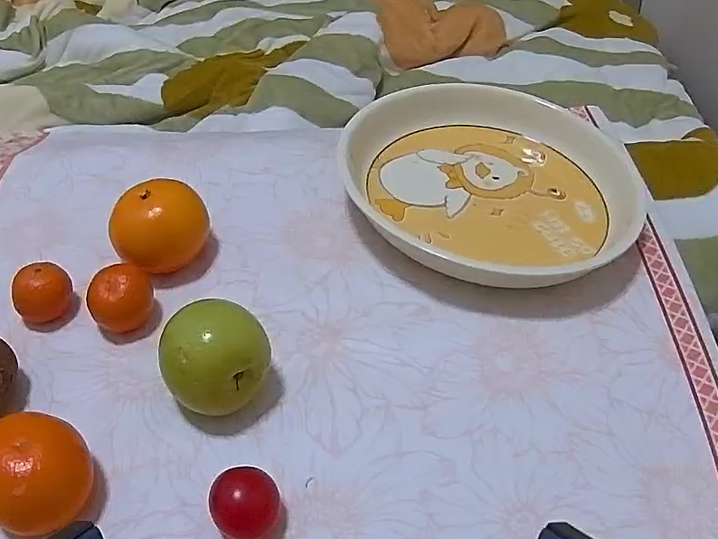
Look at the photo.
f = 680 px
Considering only the image's vertical axis, the way the cream plate @ (488,185) lies from the green apple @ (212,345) is up.
Moving the green apple over to the cream plate @ (488,185) requires a horizontal shift in the frame to the right.
